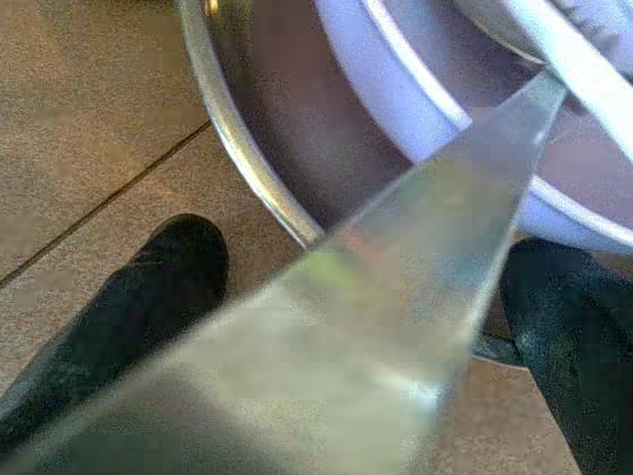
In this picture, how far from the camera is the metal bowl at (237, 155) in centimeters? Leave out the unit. 8.5
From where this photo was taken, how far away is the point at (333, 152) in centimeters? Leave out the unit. 12.0
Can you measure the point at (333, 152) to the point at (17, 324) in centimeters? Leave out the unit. 8.4
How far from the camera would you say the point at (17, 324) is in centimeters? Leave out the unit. 10.3
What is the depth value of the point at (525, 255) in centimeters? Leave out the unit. 9.1
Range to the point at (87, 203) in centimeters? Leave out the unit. 12.1
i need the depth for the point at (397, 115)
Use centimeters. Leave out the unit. 8.4
